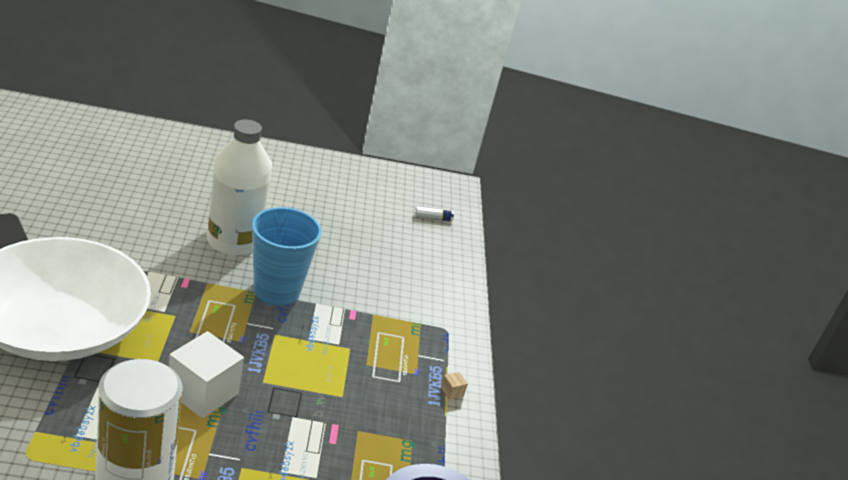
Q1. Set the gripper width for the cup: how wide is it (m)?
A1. Roughly 0.064 m.

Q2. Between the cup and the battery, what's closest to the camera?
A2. The cup.

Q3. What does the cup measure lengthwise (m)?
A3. Roughly 0.107 m.

